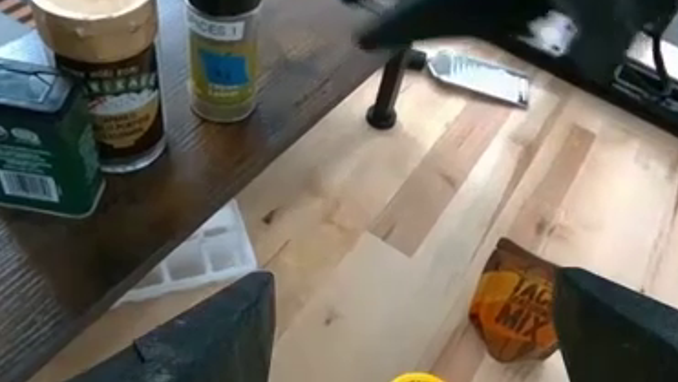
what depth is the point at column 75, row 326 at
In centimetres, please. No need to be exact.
~30 centimetres.
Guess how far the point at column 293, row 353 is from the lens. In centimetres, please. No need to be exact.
~42 centimetres.
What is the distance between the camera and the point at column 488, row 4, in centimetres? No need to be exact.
~25 centimetres.
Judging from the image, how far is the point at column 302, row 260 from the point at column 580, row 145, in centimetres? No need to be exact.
~33 centimetres.
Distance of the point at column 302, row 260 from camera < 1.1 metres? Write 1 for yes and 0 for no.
1
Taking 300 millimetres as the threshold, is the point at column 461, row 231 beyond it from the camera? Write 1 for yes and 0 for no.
1
